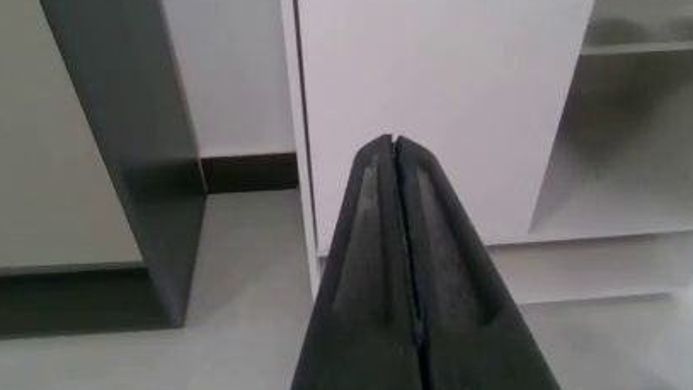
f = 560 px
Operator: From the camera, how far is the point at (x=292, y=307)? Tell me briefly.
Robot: From the lens, the point at (x=292, y=307) is about 26.9 inches away.
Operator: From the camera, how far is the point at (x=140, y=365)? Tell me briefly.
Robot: From the lens, the point at (x=140, y=365) is about 24.8 inches away.
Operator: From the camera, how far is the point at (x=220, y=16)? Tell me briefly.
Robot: From the lens, the point at (x=220, y=16) is about 25.7 inches away.
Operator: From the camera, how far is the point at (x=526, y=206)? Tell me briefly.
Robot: From the lens, the point at (x=526, y=206) is about 22.0 inches away.
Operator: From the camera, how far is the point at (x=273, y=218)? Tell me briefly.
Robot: From the lens, the point at (x=273, y=218) is about 30.7 inches away.
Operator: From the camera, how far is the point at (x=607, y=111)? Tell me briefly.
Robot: From the lens, the point at (x=607, y=111) is about 28.5 inches away.
